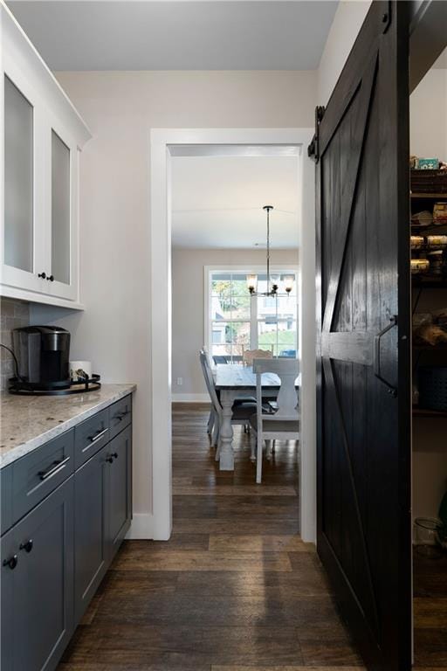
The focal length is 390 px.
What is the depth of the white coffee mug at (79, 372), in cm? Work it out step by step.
Opposite edges: (69, 371), (91, 371)
Real size: about 12.2 cm
Size in the image = 91 - 69 = 22 px
Depth = focal length * real size / size in the image = 390 * 12.2 / 22 = 216.3 cm
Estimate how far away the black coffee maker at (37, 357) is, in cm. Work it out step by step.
Opposite edges: (41, 325), (41, 389)
Real size: about 32.1 cm
Size in the image = 389 - 325 = 64 px
Depth = focal length * real size / size in the image = 390 * 32.1 / 64 = 195.6 cm
